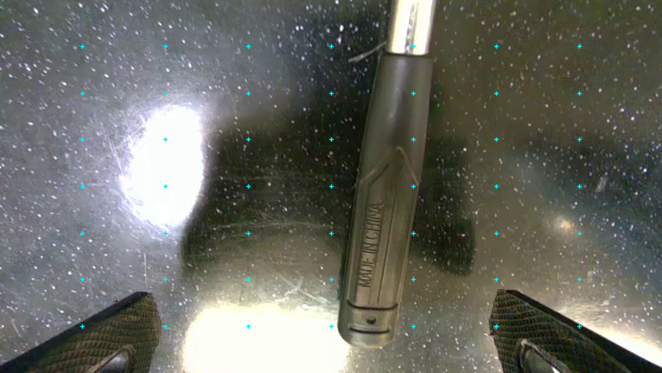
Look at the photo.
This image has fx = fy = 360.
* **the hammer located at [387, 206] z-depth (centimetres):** 9.2
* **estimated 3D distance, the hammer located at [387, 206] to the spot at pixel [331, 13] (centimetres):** 5.0
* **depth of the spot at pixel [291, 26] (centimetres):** 8.9
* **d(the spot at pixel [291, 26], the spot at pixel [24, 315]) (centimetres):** 12.6
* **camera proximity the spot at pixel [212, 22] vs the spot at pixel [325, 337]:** spot at pixel [212, 22]
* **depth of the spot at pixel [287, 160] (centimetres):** 9.9
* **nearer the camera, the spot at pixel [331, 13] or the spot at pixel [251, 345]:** spot at pixel [331, 13]
